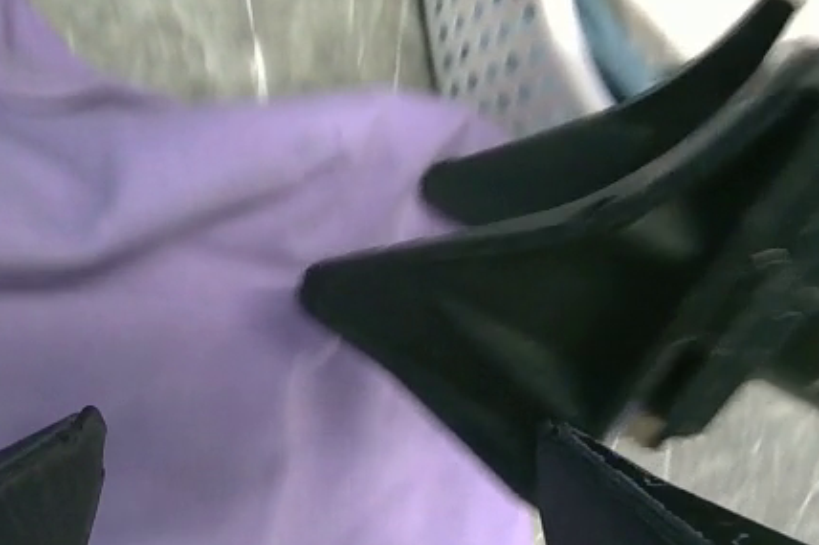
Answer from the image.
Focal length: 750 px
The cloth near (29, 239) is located 12 cm from the end effector's fingertips.
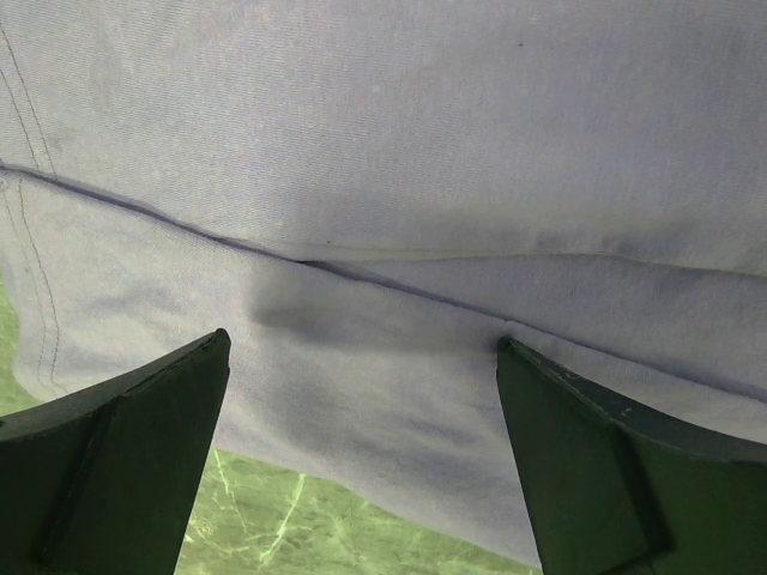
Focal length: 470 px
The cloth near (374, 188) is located 5 cm from the end effector's fingertips.
